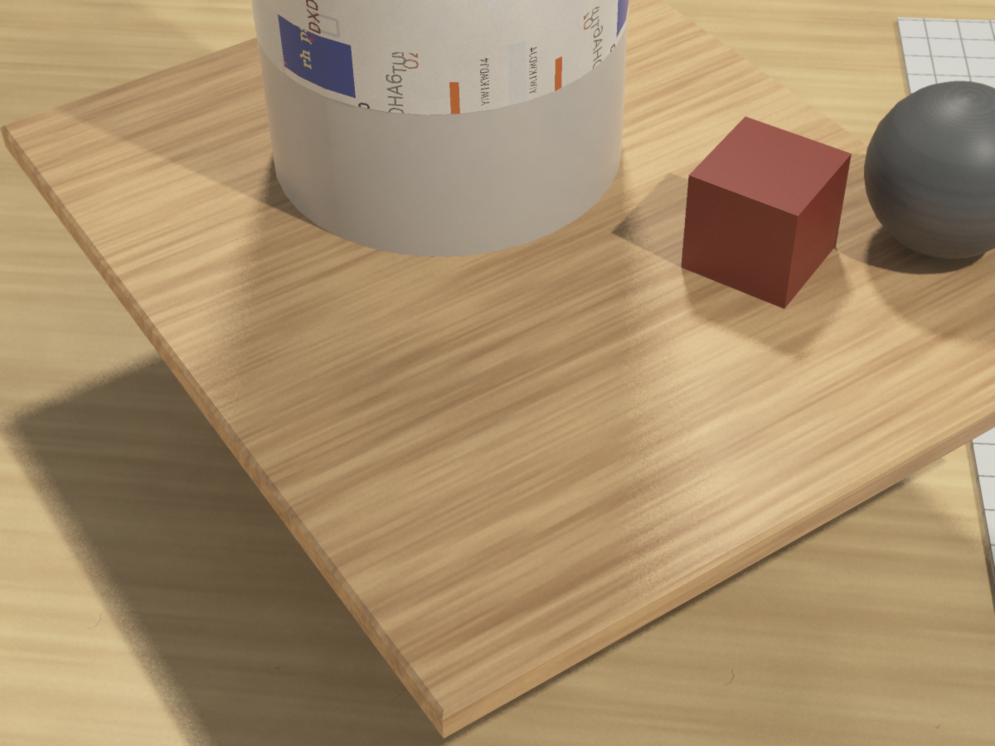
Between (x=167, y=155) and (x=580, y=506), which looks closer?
(x=580, y=506)

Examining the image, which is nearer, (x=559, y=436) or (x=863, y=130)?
(x=559, y=436)

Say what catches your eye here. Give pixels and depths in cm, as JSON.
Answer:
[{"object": "ball", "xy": [936, 170], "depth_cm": 34.4}]

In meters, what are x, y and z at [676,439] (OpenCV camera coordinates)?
(0.037, 0.014, 0.330)

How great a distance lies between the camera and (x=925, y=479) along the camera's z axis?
41.6cm

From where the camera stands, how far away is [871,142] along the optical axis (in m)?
0.361

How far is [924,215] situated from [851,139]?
6.1 cm

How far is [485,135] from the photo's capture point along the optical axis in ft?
1.152

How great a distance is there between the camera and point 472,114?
34.7cm

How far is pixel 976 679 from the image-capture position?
371 mm

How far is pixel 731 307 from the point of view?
1.178 ft

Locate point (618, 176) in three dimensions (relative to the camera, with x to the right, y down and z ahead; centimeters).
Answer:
(3.0, -4.9, 39.5)

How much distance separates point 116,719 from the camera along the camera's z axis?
367mm

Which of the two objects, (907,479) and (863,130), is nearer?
(907,479)

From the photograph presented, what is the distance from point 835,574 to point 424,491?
0.125 m

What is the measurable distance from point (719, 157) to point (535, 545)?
0.335ft

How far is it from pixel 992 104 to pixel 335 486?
16.3cm

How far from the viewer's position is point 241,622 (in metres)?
0.386
